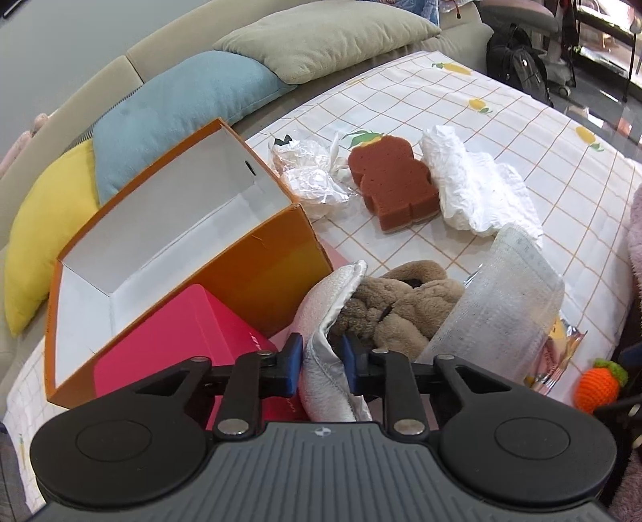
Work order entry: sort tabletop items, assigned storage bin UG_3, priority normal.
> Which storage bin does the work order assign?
Bin UG_3.
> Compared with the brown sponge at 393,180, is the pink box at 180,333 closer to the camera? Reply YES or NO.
YES
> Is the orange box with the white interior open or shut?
It is open, with its empty white interior showing.
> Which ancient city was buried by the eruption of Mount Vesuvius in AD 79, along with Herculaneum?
Pompeii was buried by the eruption.
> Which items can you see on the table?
There is an orange box with a white inside, a pink box, a brown plush toy, a brown sponge-like block, a crumpled white cloth, a crumpled clear plastic wrapper and a small orange knitted item with a green top, among other things.
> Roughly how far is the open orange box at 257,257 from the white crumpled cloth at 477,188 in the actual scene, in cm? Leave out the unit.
22.0
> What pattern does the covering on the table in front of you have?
It is white with a grid of thin brownish lines and some yellow fruit with green leaves.
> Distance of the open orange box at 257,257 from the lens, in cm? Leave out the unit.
20.1
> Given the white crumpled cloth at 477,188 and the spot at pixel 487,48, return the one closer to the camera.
white crumpled cloth at 477,188
